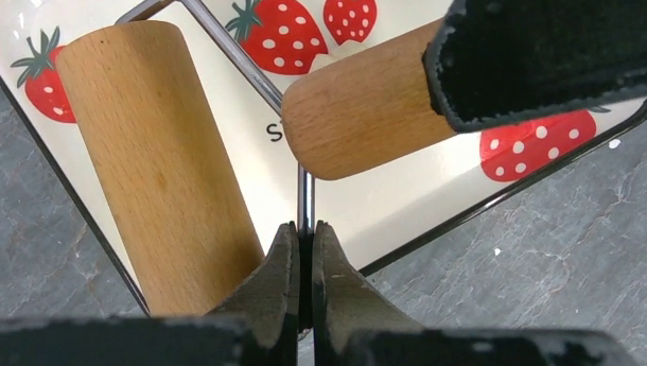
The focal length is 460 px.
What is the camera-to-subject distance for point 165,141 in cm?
12.9

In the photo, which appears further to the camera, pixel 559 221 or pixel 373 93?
pixel 559 221

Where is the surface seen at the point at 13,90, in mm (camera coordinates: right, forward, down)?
(-192, 278, -57)

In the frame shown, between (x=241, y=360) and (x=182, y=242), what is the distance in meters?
0.10

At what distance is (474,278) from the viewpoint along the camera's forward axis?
29.9cm

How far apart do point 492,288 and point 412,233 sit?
6.6 centimetres

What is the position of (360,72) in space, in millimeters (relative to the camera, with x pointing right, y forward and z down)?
(8, 104, -25)

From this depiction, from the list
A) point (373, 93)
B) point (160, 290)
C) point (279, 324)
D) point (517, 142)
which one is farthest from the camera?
point (517, 142)

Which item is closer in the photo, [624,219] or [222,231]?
[222,231]

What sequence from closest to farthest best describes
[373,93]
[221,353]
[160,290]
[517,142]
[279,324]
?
[221,353] → [279,324] → [373,93] → [160,290] → [517,142]

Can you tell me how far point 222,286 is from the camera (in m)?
0.13

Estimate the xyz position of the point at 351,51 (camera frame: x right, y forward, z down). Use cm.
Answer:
(1.7, 27.9, -8.0)

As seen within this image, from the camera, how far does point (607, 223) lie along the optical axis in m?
0.29

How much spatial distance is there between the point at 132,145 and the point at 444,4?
0.710 feet

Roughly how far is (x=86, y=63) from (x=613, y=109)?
28.2cm

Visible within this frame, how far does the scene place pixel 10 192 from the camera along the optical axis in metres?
0.29

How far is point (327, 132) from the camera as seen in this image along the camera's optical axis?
0.355 ft

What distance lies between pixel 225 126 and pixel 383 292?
147mm

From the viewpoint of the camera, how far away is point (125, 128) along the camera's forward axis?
0.417 ft

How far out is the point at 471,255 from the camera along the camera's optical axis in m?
0.30

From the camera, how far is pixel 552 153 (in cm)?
27.6

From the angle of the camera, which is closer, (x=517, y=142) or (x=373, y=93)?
(x=373, y=93)

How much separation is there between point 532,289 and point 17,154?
1.130 feet
